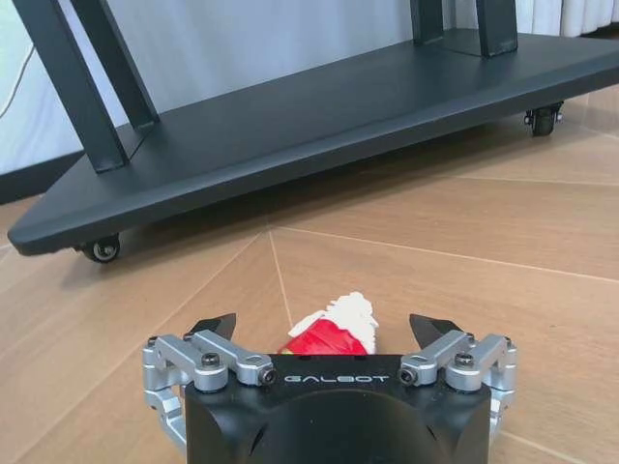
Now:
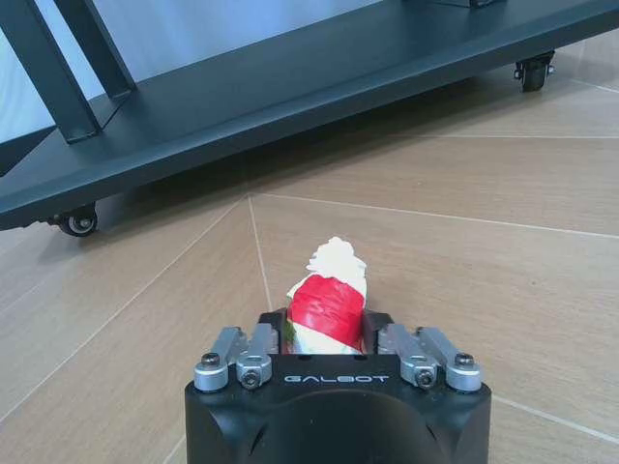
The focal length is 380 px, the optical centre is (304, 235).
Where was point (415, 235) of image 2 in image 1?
[434, 274]
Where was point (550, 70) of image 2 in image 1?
[559, 117]
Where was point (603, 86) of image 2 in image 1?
[609, 134]
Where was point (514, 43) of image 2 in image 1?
[525, 93]
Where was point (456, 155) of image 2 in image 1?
[470, 196]
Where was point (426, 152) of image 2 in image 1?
[441, 192]
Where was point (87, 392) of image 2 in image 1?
[115, 421]
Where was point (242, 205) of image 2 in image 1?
[263, 237]
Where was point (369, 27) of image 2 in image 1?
[385, 70]
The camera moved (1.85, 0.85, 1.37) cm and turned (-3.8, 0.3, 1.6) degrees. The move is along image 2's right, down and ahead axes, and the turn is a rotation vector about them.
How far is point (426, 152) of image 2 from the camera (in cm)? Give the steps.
Same point in image 1: (441, 192)
Lens distortion: small
With the camera's turn undone = (441, 192) rotated by (3.8, -0.3, -1.6) degrees = (439, 163)
Disparity in x = 439 - 426 = 13 px
Pixels from centre = 439 - 304 = 135 px
Depth = (focal length * move right - pixels from centre * move ahead) / disparity = (380 * 1.85 - 135 * 1.37) / 13 = (703 - 184.95) / 13 = 518.05 / 13 = 39.8 cm
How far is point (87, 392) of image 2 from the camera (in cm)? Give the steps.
Same point in image 1: (115, 421)
Lens distortion: small
With the camera's turn undone = (115, 421) rotated by (3.8, -0.3, -1.6) degrees = (123, 396)
Disparity in x = 123 - 87 = 36 px
Pixels from centre = 123 - 304 = -181 px
Depth = (focal length * move right - pixels from centre * move ahead) / disparity = (380 * 1.85 - (-181) * 1.37) / 36 = (703 - (-247.97)) / 36 = 950.97 / 36 = 26.4 cm
